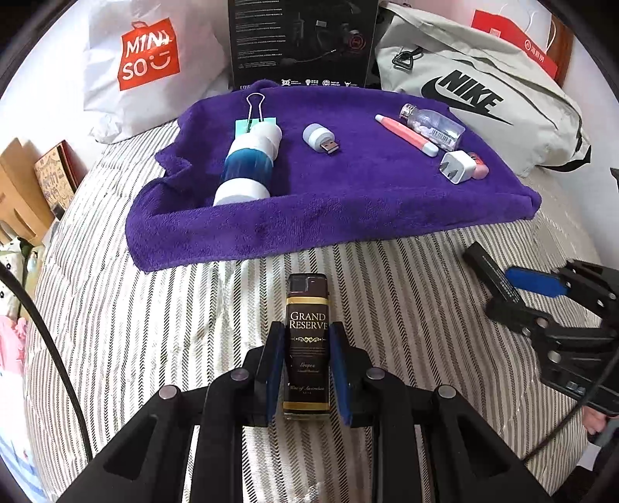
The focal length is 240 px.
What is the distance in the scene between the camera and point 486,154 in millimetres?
191

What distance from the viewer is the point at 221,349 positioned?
119 millimetres

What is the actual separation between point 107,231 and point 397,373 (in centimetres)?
25.2

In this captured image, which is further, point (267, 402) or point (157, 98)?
point (157, 98)

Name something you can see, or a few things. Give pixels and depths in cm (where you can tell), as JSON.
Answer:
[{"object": "striped bed cover", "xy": [154, 329], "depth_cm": 12.2}, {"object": "purple towel", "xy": [348, 201], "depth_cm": 12.7}, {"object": "white plug adapter", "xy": [456, 166], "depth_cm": 17.8}, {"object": "black product box", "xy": [301, 38]}, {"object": "grey Nike bag", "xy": [476, 96]}, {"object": "small white USB light", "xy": [319, 137], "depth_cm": 18.3}]

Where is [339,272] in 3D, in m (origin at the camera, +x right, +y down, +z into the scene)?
(0.020, 0.002, 0.145)

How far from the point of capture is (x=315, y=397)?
102mm

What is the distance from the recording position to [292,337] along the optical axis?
0.12 meters

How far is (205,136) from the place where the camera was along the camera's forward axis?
7.78 inches

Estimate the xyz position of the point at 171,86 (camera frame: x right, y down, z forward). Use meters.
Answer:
(-0.170, -0.230, 0.196)

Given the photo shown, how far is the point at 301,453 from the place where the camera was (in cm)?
9.2

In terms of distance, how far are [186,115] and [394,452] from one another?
30.5cm

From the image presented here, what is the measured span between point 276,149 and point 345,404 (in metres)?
0.18

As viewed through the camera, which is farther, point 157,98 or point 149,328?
point 157,98

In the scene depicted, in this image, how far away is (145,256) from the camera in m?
0.13

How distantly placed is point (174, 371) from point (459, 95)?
431 millimetres

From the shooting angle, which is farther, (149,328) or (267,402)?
(149,328)

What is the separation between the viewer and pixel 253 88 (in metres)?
0.21
